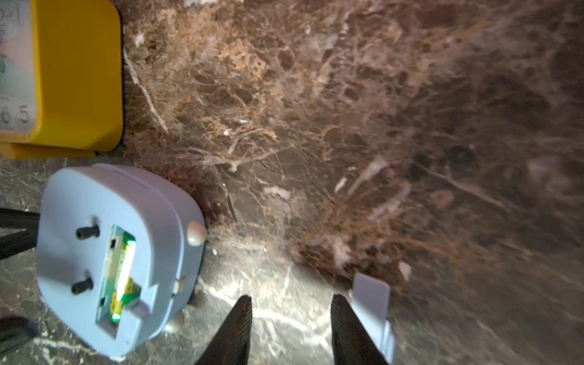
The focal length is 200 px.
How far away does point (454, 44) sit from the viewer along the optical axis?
89 millimetres

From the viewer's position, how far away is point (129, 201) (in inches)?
3.99

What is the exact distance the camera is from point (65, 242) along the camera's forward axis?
116 millimetres

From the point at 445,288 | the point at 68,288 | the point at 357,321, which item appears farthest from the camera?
the point at 68,288

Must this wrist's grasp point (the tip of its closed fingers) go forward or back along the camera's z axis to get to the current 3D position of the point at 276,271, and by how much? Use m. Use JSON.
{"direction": "forward", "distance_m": 0.026}

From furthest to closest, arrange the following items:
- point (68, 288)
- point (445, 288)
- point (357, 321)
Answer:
point (68, 288) → point (445, 288) → point (357, 321)

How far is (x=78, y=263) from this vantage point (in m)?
0.114

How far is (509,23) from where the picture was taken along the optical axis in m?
0.083

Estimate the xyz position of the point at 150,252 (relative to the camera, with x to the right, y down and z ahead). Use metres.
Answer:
(-0.067, 0.029, 0.099)

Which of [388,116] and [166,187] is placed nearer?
[388,116]

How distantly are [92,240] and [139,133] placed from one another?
7.2 cm

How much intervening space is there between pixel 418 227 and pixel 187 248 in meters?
0.124

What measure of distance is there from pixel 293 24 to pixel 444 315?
0.156 metres

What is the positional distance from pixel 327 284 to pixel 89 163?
0.652ft

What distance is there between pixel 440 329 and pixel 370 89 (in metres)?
0.114

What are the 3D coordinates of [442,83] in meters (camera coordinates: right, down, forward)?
(0.068, -0.043, 0.091)

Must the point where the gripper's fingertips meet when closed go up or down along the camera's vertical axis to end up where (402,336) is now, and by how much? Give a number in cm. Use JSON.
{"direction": "down", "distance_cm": 2.0}

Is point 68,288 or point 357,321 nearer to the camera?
point 357,321

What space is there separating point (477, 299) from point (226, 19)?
0.187m

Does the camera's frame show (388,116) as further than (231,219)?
No

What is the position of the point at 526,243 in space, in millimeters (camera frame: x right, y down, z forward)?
(101, 22, 86)

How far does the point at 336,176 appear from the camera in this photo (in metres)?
0.108

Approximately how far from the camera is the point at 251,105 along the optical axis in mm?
119

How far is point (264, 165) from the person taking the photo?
119 mm

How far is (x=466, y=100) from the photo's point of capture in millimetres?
89

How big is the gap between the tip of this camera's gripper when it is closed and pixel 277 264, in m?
0.028

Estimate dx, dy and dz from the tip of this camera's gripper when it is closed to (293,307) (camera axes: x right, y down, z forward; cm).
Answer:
(0.2, 1.5, 2.5)
